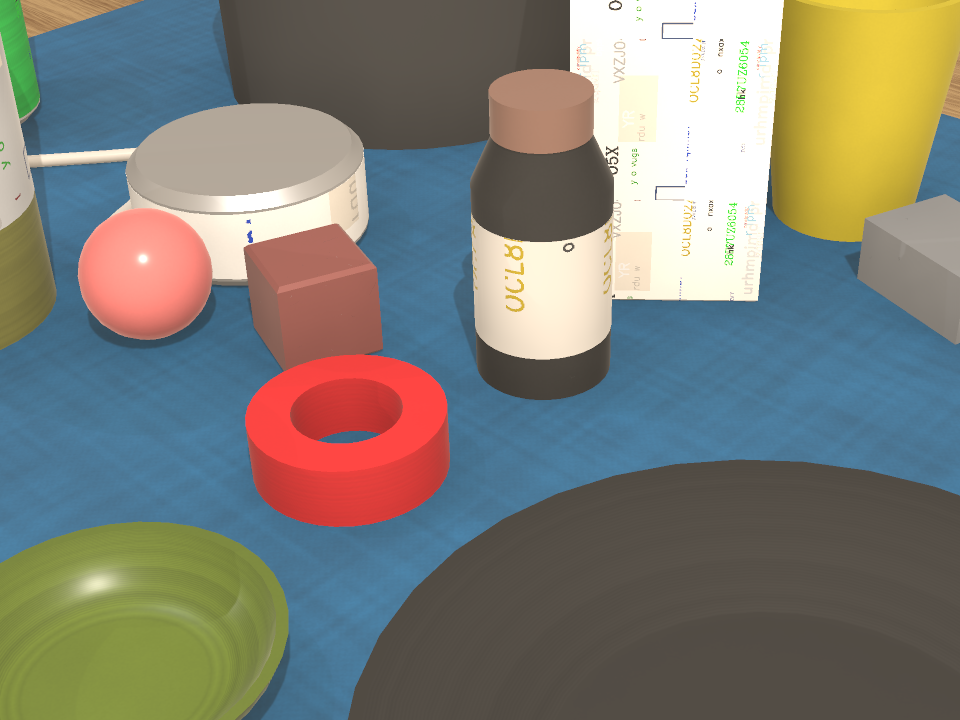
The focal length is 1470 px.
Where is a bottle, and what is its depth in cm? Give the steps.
Position in the image: (542, 239)
Endpoints: (542, 69), (542, 399)
Span in the image = 399 - 69 = 330 px
Real span: about 9.9 cm
Depth = focal length * real span / span in the image = 1470 * 9.9 / 330 = 44.1 cm
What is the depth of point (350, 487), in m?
0.396
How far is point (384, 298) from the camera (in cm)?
50.4
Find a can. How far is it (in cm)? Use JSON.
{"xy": [252, 177], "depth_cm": 50.6}
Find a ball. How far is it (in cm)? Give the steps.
Position in the image: (145, 273)
Endpoints: (78, 274), (212, 274)
Span in the image = 212 - 78 = 134 px
Real span: about 4.2 cm
Depth = focal length * real span / span in the image = 1470 * 4.2 / 134 = 46.1 cm
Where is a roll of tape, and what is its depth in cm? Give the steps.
Position in the image: (356, 469)
Endpoints: (249, 451), (448, 429)
Span in the image = sqrt((448 - 249)^2 + (451 - 429)^2) = 200 px
Real span: about 5.5 cm
Depth = focal length * real span / span in the image = 1470 * 5.5 / 200 = 40.4 cm
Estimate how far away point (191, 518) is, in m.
0.408
